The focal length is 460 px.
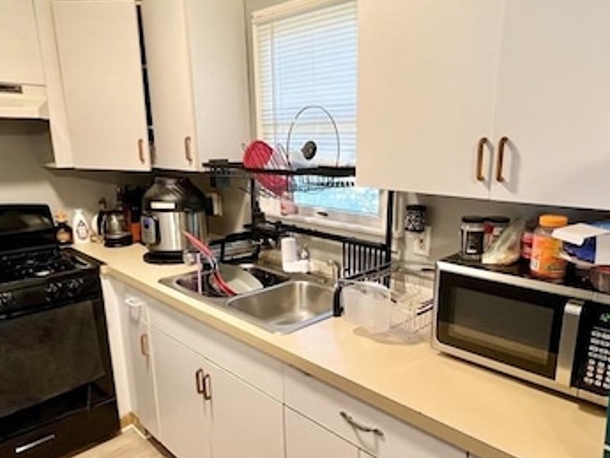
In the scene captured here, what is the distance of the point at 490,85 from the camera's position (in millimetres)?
1088

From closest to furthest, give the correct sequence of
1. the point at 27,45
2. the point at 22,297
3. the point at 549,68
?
the point at 549,68, the point at 22,297, the point at 27,45

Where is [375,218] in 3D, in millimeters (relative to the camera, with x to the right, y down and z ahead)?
(298, -36, 1867)

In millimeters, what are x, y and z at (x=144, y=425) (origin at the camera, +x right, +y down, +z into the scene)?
(-801, 1003, 2344)

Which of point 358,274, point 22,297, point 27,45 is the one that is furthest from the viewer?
point 27,45

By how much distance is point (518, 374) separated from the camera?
41.9 inches

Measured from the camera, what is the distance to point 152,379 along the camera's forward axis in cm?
213

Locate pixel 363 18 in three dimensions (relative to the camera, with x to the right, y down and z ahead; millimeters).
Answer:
(172, -581, 1332)

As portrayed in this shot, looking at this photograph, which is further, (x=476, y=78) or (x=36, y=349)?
(x=36, y=349)

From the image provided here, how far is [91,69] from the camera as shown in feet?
7.95

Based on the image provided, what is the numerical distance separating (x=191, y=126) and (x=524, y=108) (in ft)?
5.14

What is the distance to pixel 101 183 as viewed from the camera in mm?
2926

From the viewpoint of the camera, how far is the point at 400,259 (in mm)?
1740

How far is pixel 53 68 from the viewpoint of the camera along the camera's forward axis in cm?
244

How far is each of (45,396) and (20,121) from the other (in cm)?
148

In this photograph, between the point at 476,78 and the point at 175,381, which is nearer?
the point at 476,78

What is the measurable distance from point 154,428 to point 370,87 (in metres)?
1.86

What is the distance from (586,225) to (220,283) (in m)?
1.41

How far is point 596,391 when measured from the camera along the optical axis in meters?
0.94

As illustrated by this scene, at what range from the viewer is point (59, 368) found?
2.08m

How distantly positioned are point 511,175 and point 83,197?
8.33 ft

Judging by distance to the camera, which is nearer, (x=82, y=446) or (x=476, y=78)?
(x=476, y=78)

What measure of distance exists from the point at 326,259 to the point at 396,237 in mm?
429
